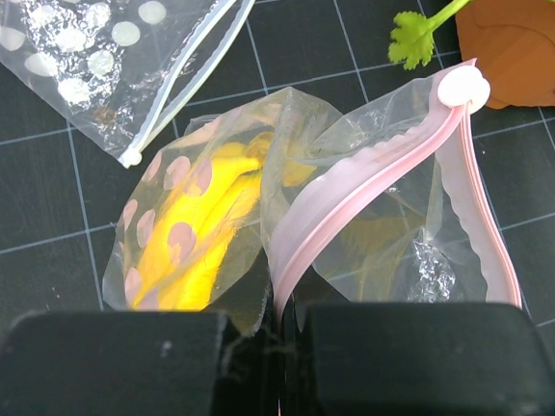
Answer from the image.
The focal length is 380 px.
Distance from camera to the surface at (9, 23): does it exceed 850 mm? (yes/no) no
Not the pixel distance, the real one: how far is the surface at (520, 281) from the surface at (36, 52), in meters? around 0.566 m
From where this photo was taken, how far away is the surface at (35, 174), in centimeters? around 37.9 cm
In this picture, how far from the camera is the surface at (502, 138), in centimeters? around 42.7 cm
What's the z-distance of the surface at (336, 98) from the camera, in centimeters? around 41.8 cm
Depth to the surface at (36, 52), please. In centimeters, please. around 39.0 cm
